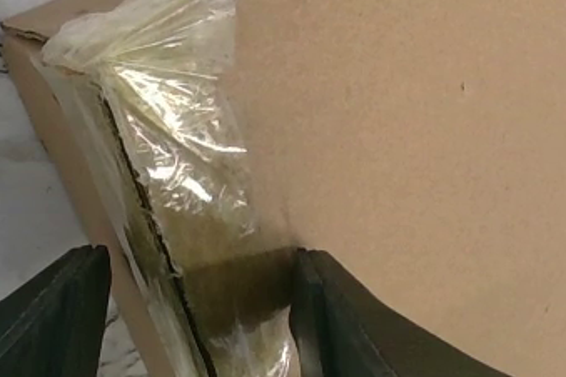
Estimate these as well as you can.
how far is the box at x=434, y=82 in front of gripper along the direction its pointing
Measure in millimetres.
approximately 36 millimetres
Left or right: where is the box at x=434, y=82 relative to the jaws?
right
